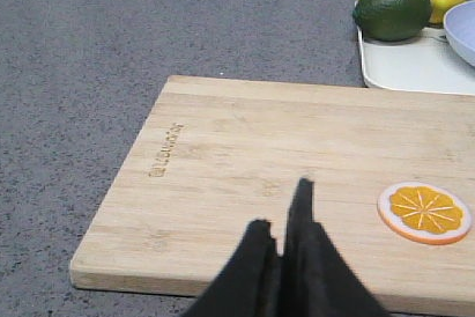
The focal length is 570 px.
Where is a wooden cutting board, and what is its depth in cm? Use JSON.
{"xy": [222, 152], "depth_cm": 41.1}
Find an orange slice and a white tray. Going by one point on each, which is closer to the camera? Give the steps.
Orange slice: at (420, 211), depth ≈ 35.9 cm
White tray: at (420, 65), depth ≈ 59.1 cm
Depths: 35.9 < 59.1
Closer to the camera: orange slice
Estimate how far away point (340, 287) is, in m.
0.09
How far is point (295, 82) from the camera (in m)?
0.55
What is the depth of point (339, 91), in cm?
49.9
